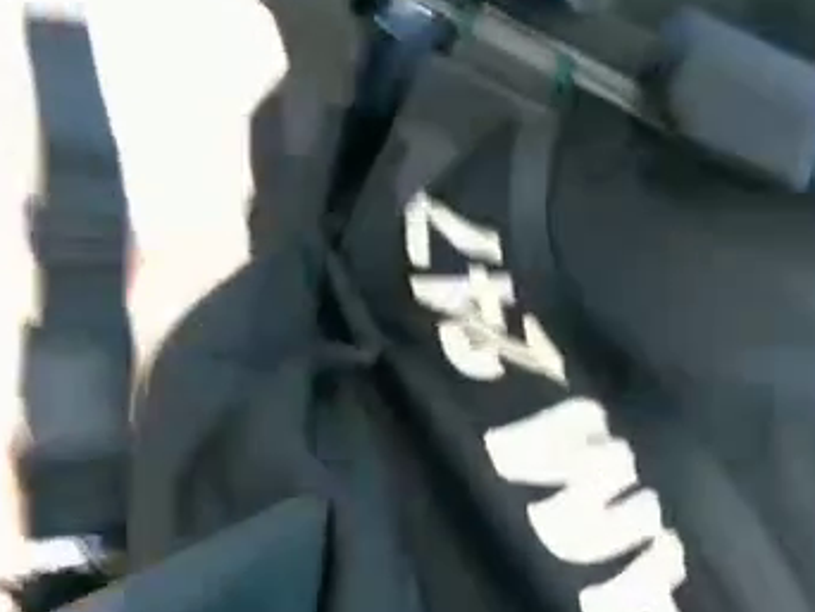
Q1. Which side of the fingers is the black strap at (75, 358) on, and how far over? (in inches) Roughly is fine.
A1. 6 inches to the left.

Q2. What's the remaining forward stroke to the black strap at (75, 358)? (in inches) Roughly is fine.
A2. 5 inches.

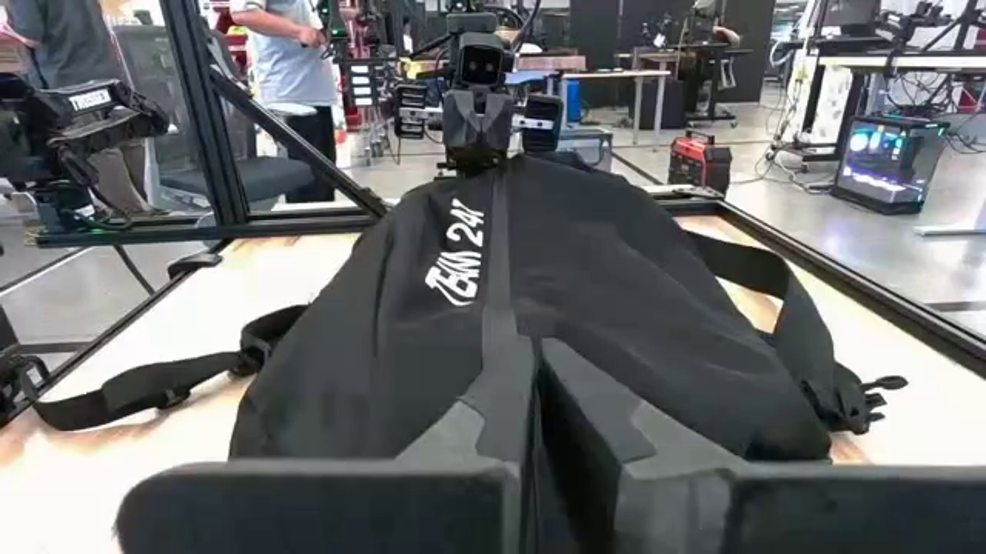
Q3. Which side of the fingers is the narrow black strap at (156, 385) on, and how far over? (in inches) Roughly is fine.
A3. 10 inches to the left.

Q4. What's the remaining forward stroke to the narrow black strap at (156, 385)? (in inches) Roughly is fine.
A4. 9 inches.

